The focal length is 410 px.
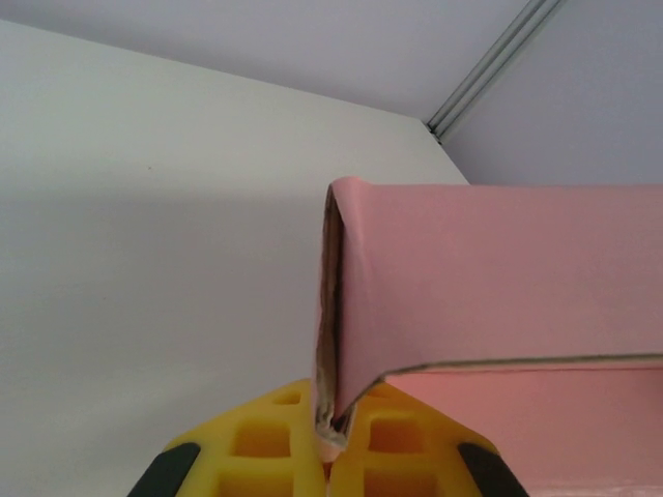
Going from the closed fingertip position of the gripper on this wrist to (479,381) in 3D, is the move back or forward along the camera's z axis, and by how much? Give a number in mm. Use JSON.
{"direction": "forward", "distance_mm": 58}

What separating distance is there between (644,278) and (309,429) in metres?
0.059

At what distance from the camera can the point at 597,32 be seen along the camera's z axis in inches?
23.50

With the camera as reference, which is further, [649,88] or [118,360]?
[649,88]

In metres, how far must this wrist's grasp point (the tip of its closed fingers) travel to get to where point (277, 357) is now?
0.204

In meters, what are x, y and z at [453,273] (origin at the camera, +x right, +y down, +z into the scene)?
(0.019, 0.004, 0.062)

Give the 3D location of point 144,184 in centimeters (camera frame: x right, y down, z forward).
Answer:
(-14.6, -5.1, 32.1)

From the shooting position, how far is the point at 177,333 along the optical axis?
262mm

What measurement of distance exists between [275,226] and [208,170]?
0.079m

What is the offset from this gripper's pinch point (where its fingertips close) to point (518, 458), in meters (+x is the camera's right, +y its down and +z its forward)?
(0.067, 0.041, 0.052)

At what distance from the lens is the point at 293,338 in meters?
0.306

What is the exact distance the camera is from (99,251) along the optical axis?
268 mm

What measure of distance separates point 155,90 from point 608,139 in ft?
2.030

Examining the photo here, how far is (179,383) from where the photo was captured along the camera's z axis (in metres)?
0.243

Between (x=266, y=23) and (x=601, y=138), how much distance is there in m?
0.510

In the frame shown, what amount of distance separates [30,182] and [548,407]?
326 millimetres

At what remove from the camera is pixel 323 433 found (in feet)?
0.213

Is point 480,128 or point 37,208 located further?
point 480,128

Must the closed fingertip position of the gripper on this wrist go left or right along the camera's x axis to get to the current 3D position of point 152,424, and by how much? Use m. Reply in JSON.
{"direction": "left", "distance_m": 0.099}

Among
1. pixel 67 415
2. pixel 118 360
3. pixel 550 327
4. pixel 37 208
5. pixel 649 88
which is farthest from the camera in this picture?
pixel 649 88

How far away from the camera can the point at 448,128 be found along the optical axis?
0.806 metres

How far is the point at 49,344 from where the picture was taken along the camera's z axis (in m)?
0.220

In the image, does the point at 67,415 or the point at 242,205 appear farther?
the point at 242,205

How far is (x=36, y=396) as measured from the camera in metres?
0.204

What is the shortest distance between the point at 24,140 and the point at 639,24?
0.741m

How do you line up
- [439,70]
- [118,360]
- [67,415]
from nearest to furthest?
1. [67,415]
2. [118,360]
3. [439,70]

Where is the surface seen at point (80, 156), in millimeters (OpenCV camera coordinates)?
(-188, -70, 305)
